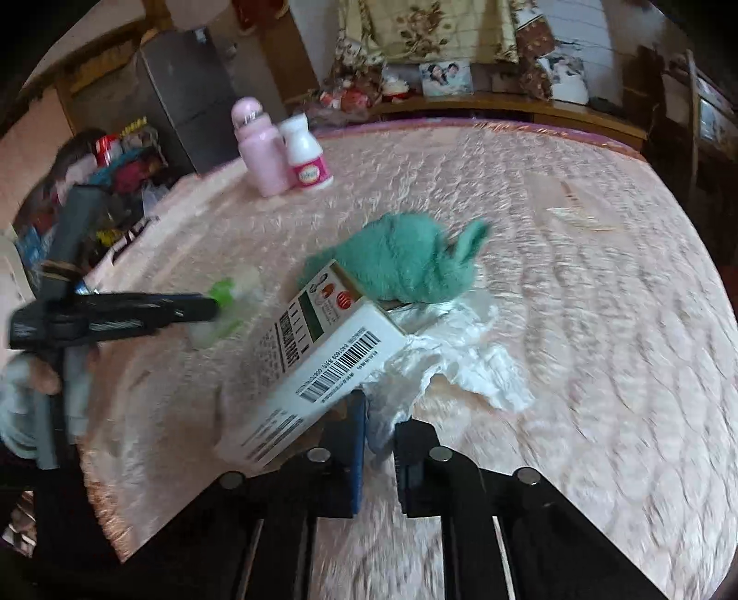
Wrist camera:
pixel <368, 206> or the white printed carton @ <318, 364> farther away	pixel <368, 206>
range to the crumpled white tissue @ <442, 360> (centimeters)	13.3
spatial distance the white printed carton @ <318, 364> to the crumpled white tissue @ <442, 360> (centimeters)	5.9
